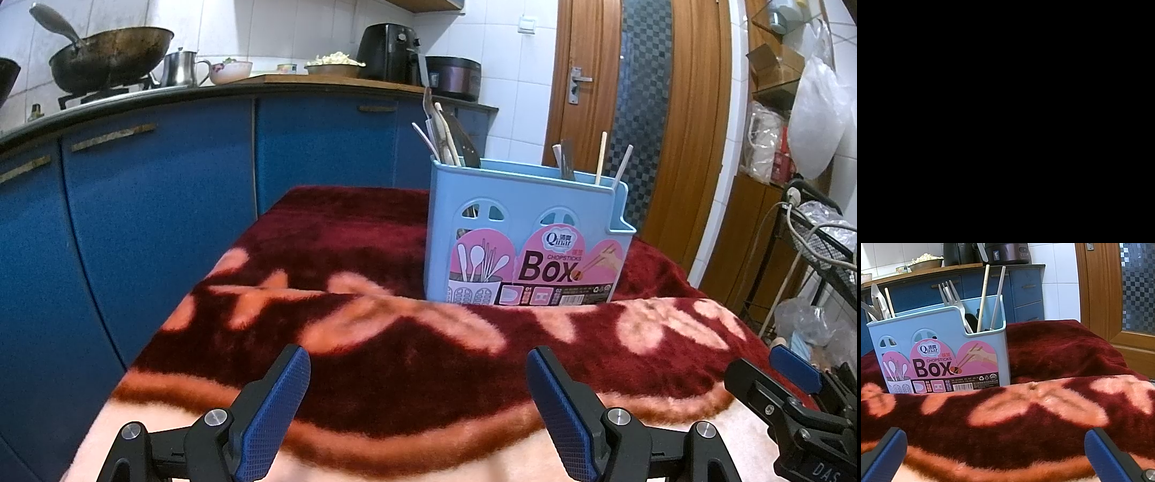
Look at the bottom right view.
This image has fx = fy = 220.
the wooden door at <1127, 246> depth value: 106 cm
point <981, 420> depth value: 21 cm
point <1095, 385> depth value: 24 cm
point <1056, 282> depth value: 147 cm
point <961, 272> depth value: 93 cm
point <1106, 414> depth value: 19 cm
